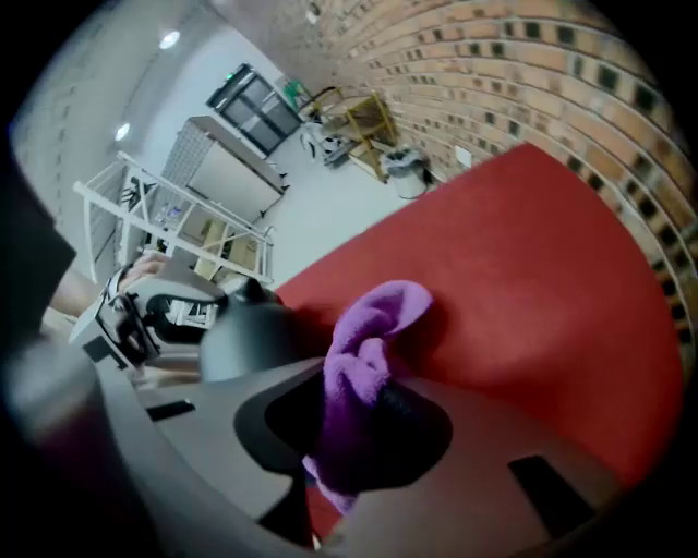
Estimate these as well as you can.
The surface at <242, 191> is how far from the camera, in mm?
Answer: That's 1969mm.
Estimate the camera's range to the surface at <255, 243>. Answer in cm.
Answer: Close to 166.7cm.
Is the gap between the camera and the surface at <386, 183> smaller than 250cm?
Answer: Yes.
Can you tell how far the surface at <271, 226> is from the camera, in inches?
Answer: Approximately 82.8in.
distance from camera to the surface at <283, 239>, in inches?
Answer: 71.6in from the camera.
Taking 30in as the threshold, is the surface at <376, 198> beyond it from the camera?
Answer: Yes.
